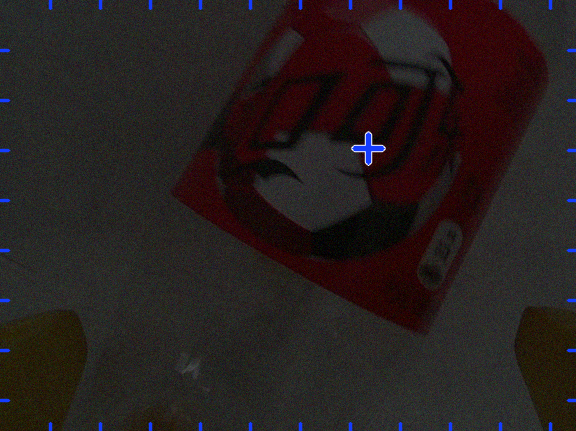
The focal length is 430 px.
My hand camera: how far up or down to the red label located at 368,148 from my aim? I'd say 4.2 centimeters up.
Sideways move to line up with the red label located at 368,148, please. Should be 1.2 centimeters to the right.
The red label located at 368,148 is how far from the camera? Roughly 7.6 centimeters from the viewpoint.
